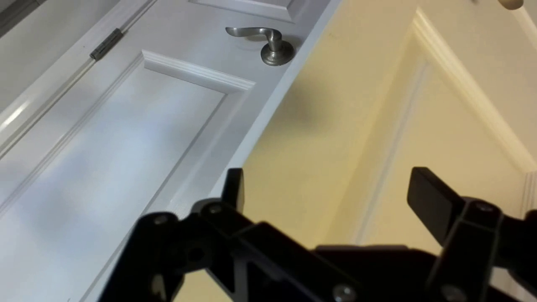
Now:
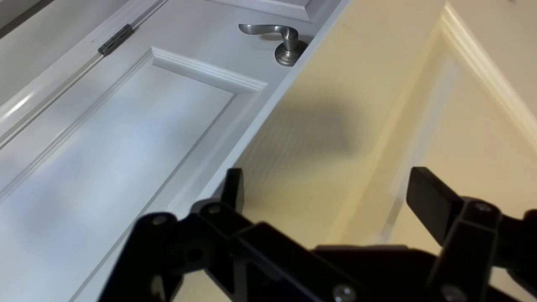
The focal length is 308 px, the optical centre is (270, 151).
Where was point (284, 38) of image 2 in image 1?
[269, 40]
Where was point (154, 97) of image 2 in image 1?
[148, 100]
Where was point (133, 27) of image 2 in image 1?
[122, 31]
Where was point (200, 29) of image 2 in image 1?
[188, 32]
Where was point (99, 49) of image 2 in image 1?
[91, 54]
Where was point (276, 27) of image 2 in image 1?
[261, 30]
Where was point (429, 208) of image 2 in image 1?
on the gripper
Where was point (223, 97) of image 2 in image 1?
[215, 98]
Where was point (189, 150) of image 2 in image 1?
[186, 149]
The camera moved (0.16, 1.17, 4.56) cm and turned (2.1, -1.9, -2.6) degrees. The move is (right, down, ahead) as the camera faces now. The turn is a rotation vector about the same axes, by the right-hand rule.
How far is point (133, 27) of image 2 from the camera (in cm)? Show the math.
In image 1: (122, 31)
Lens distortion: small
Without the rotation = (122, 31) rotated by (-2.1, 1.9, 2.6) degrees = (141, 39)
Parallax in y = 39 - 27 = 12 px
Pixels from centre = 39 - 151 = -112 px
Depth = (focal length * move down - pixels from centre * move ahead) / parallax = (308 * 1.17 - (-112) * 4.56) / 12 = (360.36 - (-510.72)) / 12 = 871.08 / 12 = 72.6 cm
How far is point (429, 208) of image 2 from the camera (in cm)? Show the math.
In image 1: it moves with the camera, so can't triangulate
Depth ~ 14.1 cm
